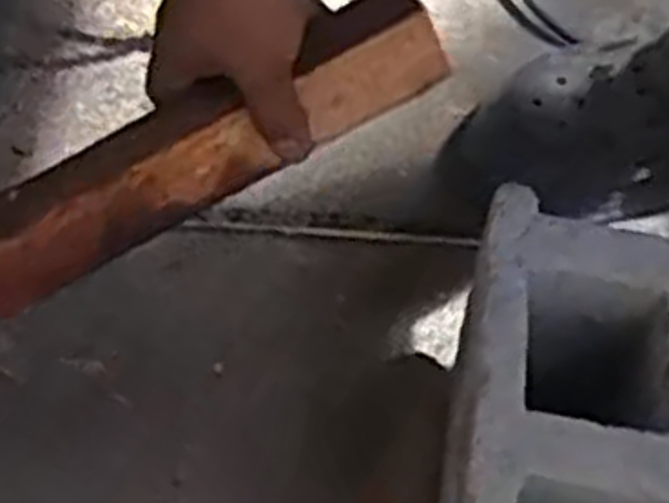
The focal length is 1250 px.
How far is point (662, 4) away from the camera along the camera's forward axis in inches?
36.87

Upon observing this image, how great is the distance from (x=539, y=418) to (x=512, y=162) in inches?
11.07

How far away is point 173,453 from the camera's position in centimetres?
76.8

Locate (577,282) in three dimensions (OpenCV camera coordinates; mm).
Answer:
(125, 16, 642)

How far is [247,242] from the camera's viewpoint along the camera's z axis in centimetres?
83.4

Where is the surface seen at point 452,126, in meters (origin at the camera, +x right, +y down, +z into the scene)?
(0.082, -0.087, 0.871)

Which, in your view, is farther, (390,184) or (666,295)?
(390,184)

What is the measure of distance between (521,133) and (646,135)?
81 millimetres

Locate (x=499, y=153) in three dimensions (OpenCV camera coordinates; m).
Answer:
(0.111, -0.066, 0.841)

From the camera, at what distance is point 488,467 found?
0.575 meters

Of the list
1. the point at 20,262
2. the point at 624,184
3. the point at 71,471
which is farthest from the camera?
the point at 624,184

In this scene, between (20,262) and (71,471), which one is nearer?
(20,262)

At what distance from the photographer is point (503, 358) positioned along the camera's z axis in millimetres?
600

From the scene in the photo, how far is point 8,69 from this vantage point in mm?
863

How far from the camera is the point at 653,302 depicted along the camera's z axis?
2.094 feet

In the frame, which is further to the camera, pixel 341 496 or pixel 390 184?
pixel 390 184

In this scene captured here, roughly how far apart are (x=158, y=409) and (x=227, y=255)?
11.5cm

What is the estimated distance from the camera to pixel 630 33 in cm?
91.9

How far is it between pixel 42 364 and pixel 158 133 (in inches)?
9.24

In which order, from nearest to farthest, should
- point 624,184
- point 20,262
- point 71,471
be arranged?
point 20,262 < point 71,471 < point 624,184

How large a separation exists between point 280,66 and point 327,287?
0.892ft

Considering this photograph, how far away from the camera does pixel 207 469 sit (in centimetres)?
76.4

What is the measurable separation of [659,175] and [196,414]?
346 mm
